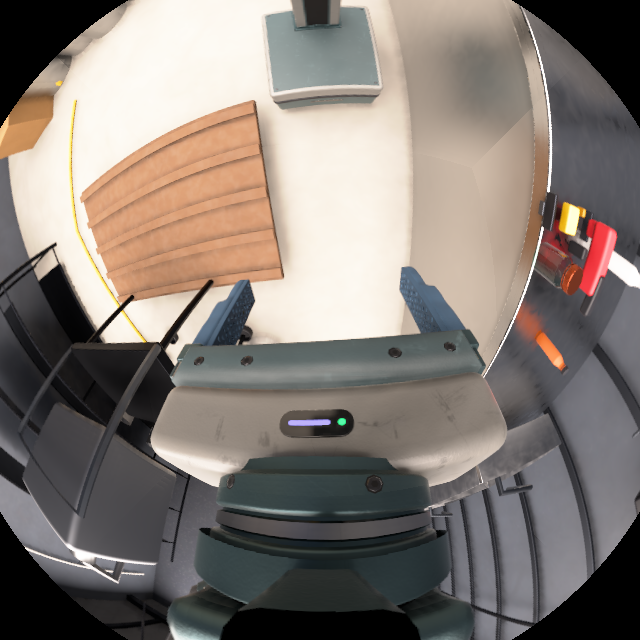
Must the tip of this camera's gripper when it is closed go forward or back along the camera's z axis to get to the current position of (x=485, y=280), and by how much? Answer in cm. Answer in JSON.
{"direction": "forward", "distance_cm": 35.9}

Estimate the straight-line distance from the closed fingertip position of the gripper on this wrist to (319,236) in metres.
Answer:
1.06

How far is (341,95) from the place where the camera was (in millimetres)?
578

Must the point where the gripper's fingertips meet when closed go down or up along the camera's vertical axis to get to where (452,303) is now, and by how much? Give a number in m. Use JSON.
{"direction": "up", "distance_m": 0.035}

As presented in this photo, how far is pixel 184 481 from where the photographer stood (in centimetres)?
335.1

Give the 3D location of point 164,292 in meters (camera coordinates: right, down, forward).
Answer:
(-0.956, -0.169, 1.147)

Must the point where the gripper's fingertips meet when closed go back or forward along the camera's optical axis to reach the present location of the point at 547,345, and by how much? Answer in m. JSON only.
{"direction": "forward", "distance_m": 0.221}

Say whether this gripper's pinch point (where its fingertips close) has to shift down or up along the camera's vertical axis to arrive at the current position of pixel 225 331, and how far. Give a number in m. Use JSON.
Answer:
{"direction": "down", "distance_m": 0.033}

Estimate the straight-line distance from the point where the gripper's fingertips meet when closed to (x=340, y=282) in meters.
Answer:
1.16

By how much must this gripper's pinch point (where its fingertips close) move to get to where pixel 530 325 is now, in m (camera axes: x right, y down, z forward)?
(0.542, 0.041, 0.240)

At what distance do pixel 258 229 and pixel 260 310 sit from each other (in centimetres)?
60.3

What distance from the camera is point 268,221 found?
942 millimetres

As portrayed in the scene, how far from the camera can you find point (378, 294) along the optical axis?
1.35m

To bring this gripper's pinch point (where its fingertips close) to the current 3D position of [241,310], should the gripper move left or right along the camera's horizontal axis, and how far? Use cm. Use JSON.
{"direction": "left", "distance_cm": 5.6}

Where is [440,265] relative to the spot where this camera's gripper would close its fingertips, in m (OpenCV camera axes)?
(0.489, -0.196, 0.650)

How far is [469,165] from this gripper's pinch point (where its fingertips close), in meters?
0.69

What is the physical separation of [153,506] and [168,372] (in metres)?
0.57

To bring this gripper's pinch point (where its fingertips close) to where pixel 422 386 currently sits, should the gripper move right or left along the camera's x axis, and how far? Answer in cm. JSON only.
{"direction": "right", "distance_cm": 2.6}

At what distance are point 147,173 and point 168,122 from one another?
0.33 meters

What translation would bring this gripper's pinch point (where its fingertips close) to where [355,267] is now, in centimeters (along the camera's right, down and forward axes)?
(19.8, -27.1, 108.0)
